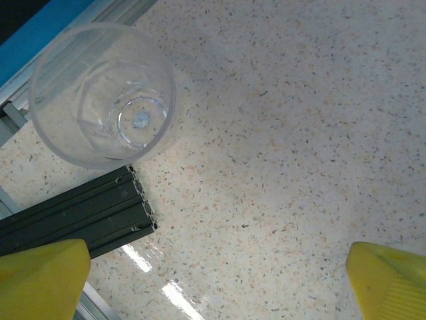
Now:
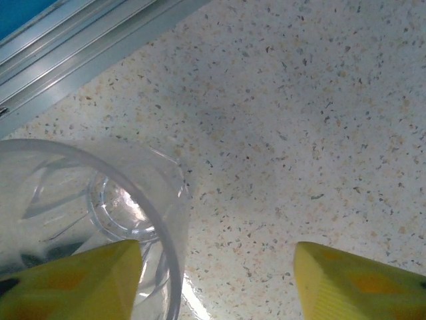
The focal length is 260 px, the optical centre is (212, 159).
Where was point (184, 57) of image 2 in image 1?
[156, 28]
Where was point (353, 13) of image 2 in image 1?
out of view
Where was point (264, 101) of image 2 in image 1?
[212, 42]
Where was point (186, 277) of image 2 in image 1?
[189, 175]
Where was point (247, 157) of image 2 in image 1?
[211, 79]
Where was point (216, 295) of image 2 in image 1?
[214, 183]
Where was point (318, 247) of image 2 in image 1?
on the gripper
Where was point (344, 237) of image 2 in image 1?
[290, 117]
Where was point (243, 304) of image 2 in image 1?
[235, 185]
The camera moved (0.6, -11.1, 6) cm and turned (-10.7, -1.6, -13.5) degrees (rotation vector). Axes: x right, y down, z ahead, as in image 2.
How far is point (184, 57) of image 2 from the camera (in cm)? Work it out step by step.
Same point in image 1: (156, 28)
Lens distortion: small
With the camera's turn undone = (156, 28) rotated by (10.7, 1.6, 13.5) degrees = (199, -49)
Parallax in y = -49 - 57 = -106 px
Pixels from centre = -49 - 159 = -208 px
Depth = (focal length * move down - pixels from centre * move ahead) / parallax = (260 * (-11.1) - (-208) * 6) / (-106) = (-2886 - (-1248)) / (-106) = -1638 / (-106) = 15.5 cm
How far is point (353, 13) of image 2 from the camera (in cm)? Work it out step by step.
Same point in image 1: out of view, so can't triangulate
Depth by eye ≈ 14.3 cm
